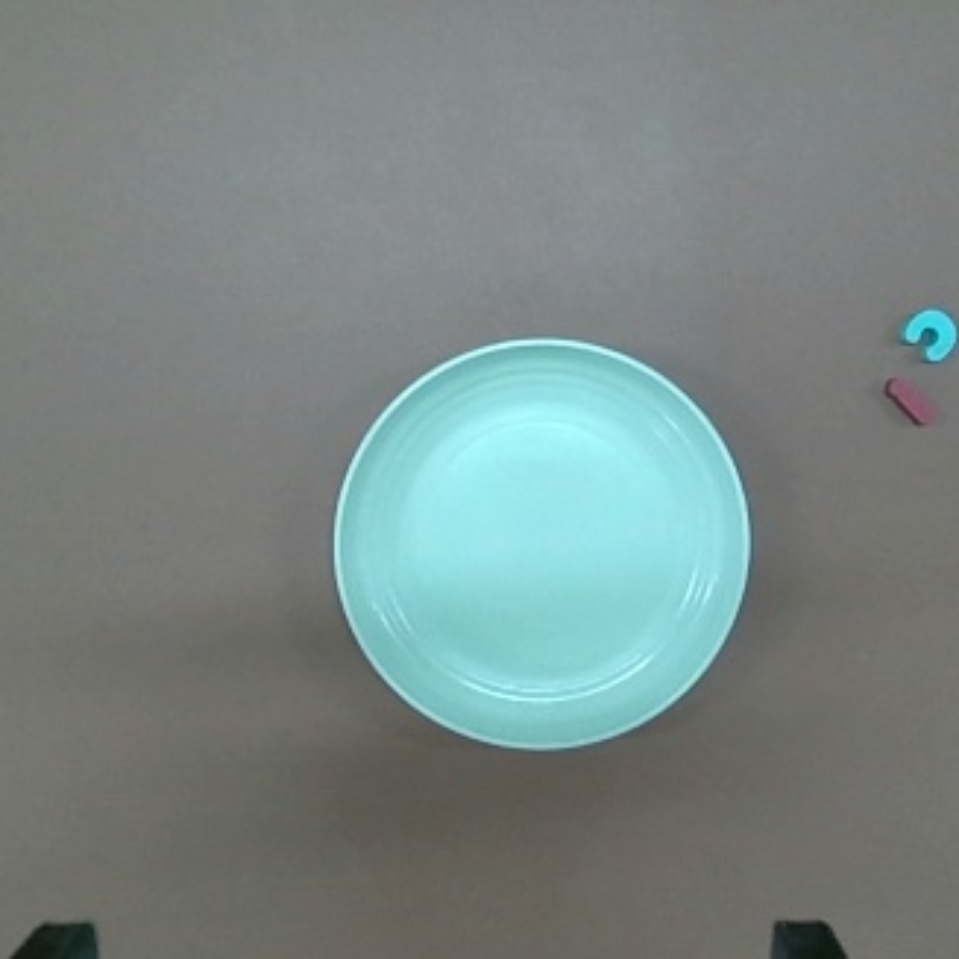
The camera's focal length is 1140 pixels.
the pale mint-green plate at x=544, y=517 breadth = 19.6 centimetres
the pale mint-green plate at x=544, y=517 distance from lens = 55.7 centimetres
